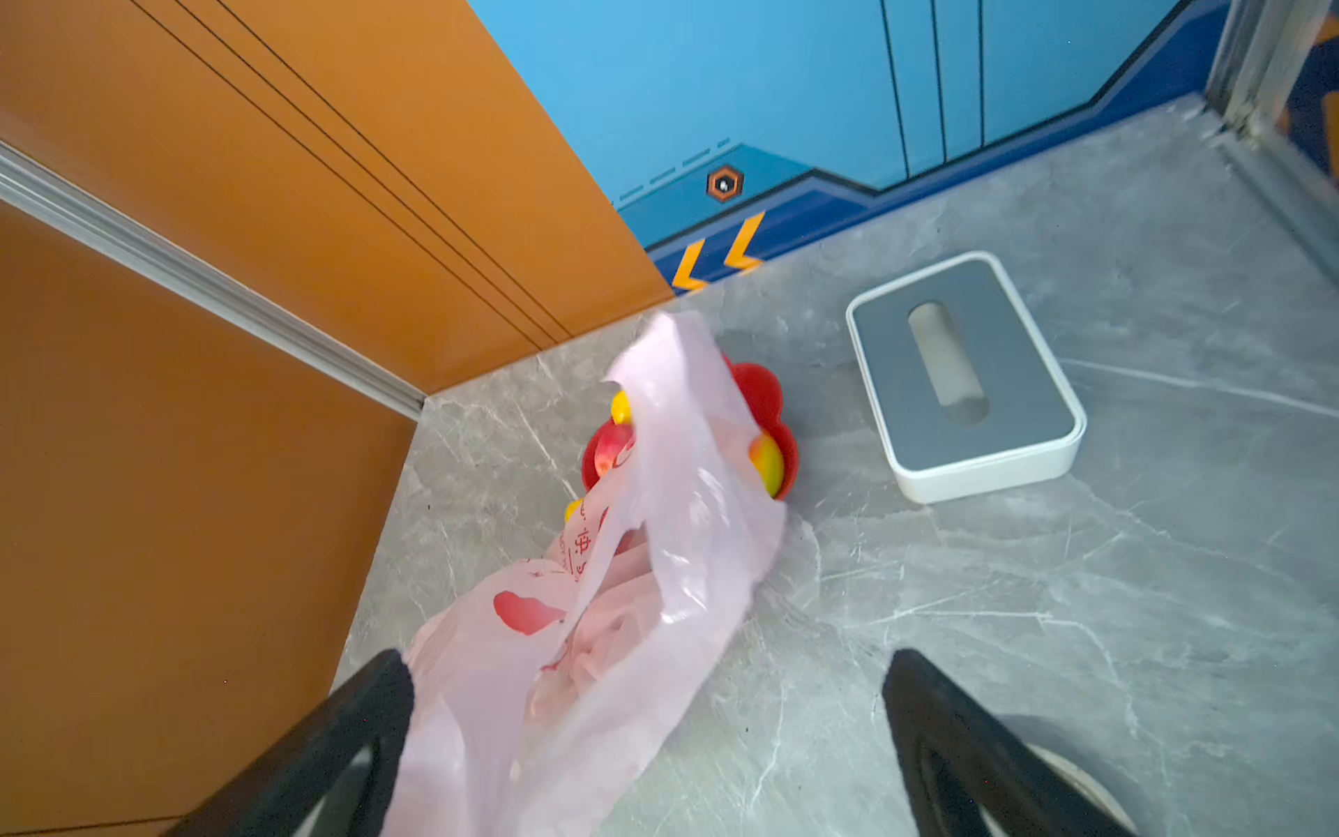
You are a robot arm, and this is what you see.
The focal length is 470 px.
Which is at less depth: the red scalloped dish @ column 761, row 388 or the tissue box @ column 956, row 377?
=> tissue box
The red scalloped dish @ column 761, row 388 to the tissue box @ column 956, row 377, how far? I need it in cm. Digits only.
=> 17.0
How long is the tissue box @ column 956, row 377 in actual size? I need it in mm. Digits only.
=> 187
